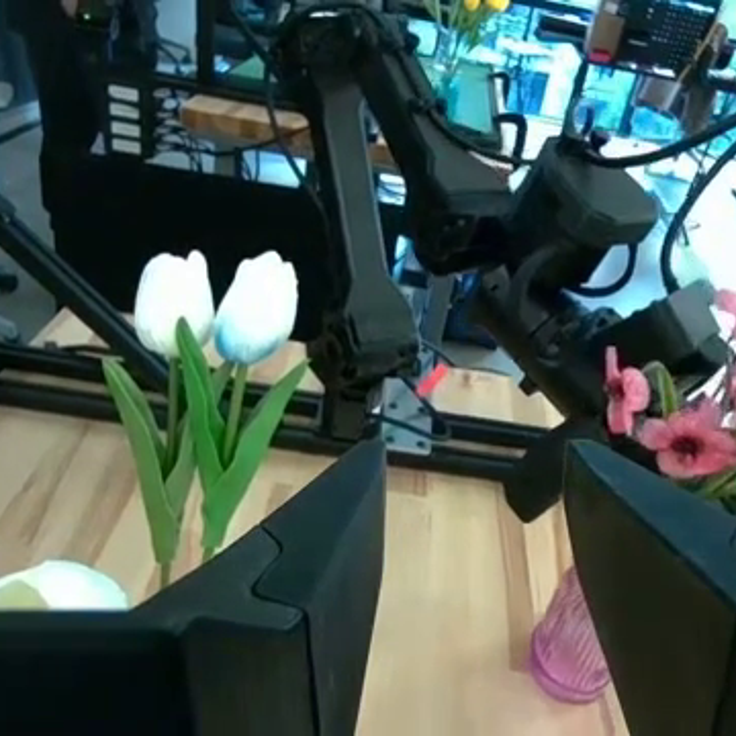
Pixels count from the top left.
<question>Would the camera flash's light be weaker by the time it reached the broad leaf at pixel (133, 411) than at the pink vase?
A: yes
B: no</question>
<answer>B</answer>
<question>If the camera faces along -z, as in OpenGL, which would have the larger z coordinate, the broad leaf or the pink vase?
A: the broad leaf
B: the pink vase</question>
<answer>A</answer>
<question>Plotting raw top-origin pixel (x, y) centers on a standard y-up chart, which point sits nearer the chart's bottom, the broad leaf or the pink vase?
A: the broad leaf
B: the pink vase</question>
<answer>A</answer>
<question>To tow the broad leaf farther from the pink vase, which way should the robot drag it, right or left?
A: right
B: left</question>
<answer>B</answer>
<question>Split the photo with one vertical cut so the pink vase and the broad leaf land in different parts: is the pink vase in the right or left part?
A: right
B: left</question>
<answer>A</answer>
